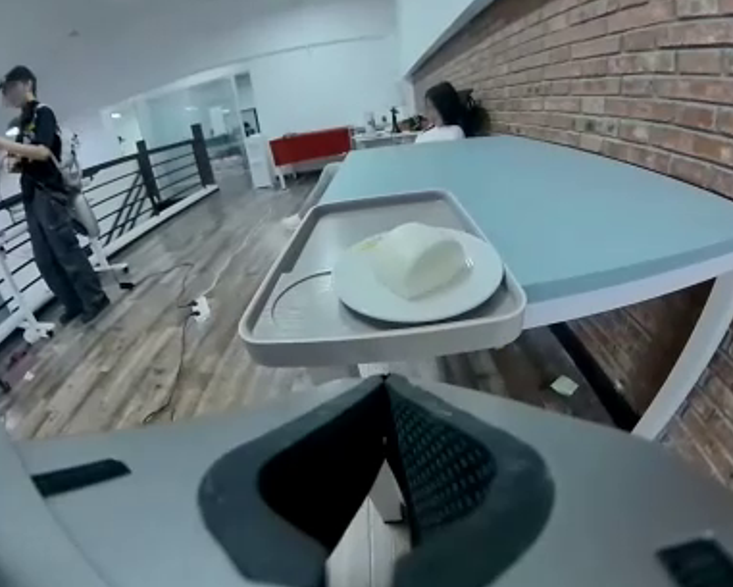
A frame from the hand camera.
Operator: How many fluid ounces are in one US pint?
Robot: 16 fluid ounces
Operator: Say how far the tray at (279, 320) is from point (281, 110). Report lengths in m.
Robot: about 4.86 meters
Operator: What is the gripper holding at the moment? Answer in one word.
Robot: Nothing
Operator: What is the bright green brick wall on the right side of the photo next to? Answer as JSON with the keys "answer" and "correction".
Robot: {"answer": "a table with a light blue top", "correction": "the brick wall is reddish-brown, not bright green"}
Operator: Order point (135, 305) and point (193, 187) by distance to the camera: which is closest?
Robot: point (135, 305)
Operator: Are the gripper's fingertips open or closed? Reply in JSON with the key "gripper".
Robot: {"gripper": "closed"}
Operator: Give the depth of the tray at (279, 320) relative to the camera. Report lengths in m.
Robot: about 0.25 meters
Operator: Does point (285, 99) sit beyond the 2.1 meters mark from the camera? Write 1 for yes and 0 for no.
Robot: 1
